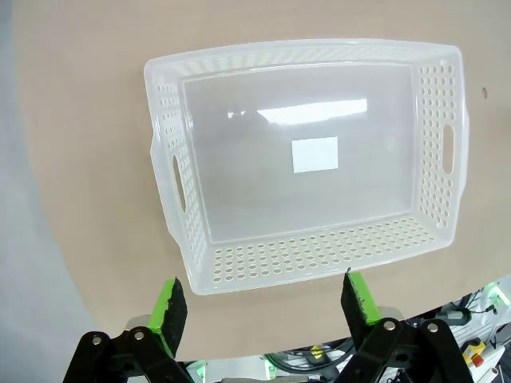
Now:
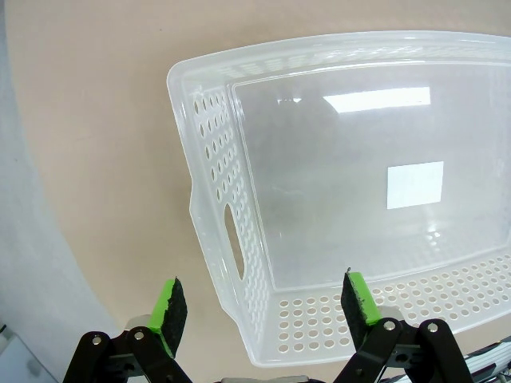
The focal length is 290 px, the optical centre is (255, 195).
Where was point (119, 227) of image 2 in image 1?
[90, 191]
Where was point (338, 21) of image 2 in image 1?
[256, 39]
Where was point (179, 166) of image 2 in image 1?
[141, 139]
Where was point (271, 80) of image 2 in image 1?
[209, 79]
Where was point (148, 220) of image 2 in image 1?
[114, 183]
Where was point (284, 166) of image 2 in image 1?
[216, 139]
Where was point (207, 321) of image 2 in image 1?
[157, 276]
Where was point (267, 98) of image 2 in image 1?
[206, 91]
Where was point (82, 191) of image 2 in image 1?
[64, 161]
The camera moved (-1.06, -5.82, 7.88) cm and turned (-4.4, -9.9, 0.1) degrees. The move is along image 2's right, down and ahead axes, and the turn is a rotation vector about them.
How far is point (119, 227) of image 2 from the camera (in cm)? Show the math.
Same point in image 1: (90, 191)
Lens distortion: too large to triangulate
Estimated depth ~ 24.5 cm
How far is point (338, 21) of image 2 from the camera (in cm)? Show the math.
Same point in image 1: (256, 39)
Lens distortion: too large to triangulate
Estimated depth ~ 16.4 cm
